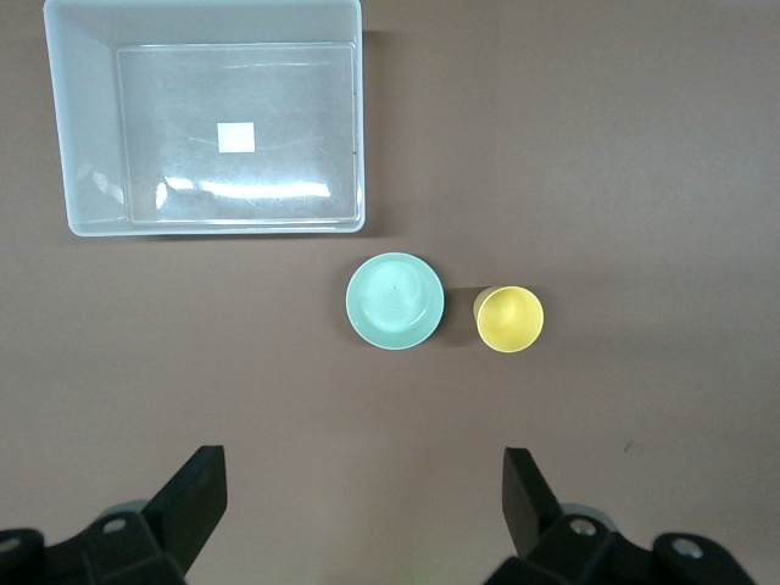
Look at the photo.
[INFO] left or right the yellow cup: right
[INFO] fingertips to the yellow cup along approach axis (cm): 42
